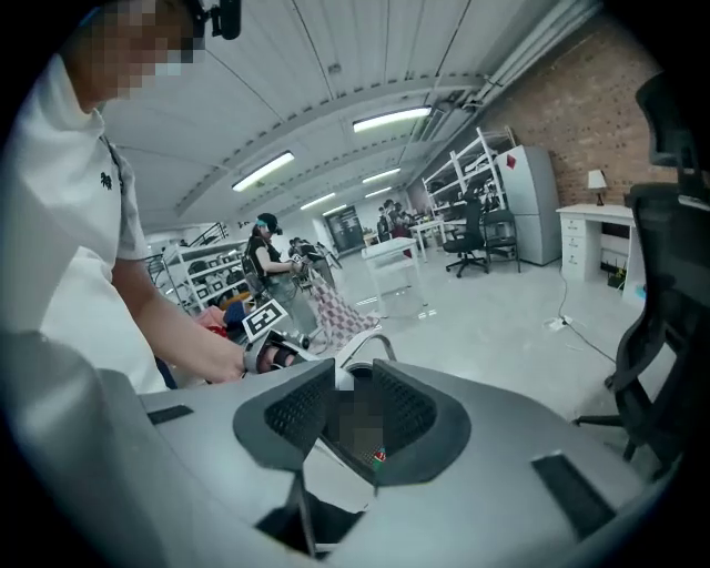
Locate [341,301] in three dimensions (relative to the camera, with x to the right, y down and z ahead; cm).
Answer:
(-14.2, 21.0, 176.3)

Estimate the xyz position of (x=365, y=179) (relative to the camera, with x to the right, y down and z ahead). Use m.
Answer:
(0.326, -3.017, 4.476)

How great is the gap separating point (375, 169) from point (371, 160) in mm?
747

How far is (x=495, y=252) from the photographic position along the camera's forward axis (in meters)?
2.30

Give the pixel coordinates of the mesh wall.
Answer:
(376, 444)

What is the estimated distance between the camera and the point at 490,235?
273.9 centimetres

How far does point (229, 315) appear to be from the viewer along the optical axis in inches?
72.07

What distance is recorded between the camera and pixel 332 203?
4.77 metres

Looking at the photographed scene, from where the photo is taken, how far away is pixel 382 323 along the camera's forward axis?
6.156 ft

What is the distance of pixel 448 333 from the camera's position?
1326mm

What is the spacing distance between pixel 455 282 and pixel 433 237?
101.68 inches

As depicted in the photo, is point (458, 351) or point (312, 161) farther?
point (312, 161)

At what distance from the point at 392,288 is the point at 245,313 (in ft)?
7.04

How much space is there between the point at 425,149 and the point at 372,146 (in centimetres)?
190.7

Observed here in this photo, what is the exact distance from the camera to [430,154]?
4024mm

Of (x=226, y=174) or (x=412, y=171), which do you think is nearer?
(x=226, y=174)

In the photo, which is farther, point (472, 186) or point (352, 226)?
point (352, 226)

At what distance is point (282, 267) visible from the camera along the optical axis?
1409 mm
